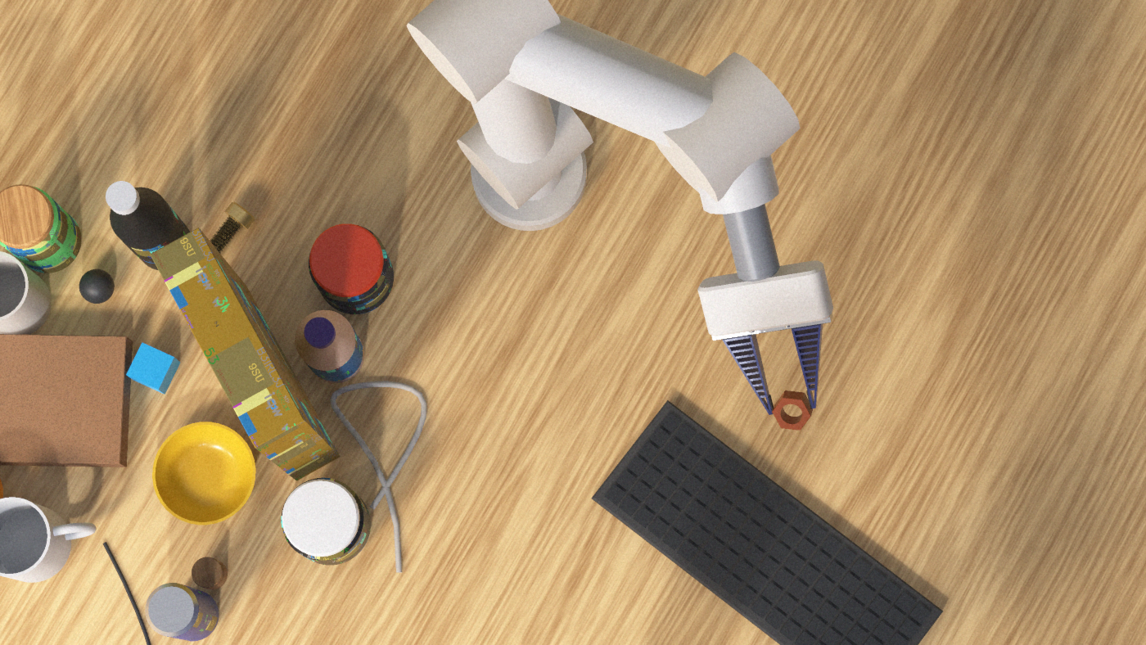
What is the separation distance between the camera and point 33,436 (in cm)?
248.8

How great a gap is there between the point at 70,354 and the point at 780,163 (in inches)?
30.53

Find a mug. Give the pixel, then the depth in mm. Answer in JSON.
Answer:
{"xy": [34, 540], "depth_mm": 2503}

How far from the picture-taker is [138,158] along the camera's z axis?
2574mm

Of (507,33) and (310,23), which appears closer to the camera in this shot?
(507,33)

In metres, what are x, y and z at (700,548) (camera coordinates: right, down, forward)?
(0.132, 0.234, 2.482)

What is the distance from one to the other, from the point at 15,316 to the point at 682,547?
724mm

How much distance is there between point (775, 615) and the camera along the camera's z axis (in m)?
2.467

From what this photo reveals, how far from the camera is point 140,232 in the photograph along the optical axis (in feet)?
7.861

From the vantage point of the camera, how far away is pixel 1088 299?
253.4 cm

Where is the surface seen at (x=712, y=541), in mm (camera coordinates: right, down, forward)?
(144, 226, 2480)

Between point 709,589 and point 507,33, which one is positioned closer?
point 507,33

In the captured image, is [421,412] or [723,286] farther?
[421,412]

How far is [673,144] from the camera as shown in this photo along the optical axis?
2.143 m

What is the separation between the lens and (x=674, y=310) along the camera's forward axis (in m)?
2.538

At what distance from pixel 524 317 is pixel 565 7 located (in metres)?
0.343

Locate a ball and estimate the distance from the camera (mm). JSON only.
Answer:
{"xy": [97, 286], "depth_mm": 2514}

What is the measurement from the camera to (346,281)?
2.442 m

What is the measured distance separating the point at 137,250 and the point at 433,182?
326mm
